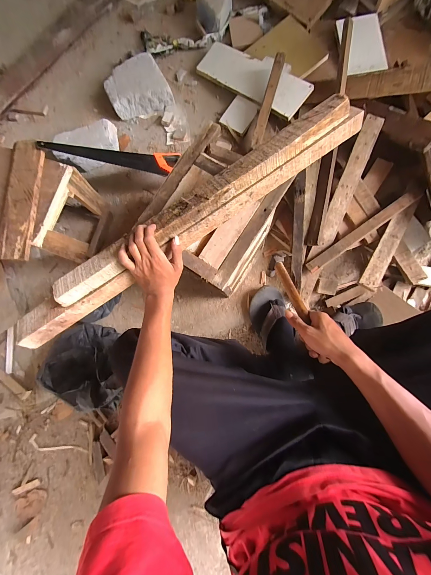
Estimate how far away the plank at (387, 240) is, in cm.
65.8
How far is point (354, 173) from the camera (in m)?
0.681
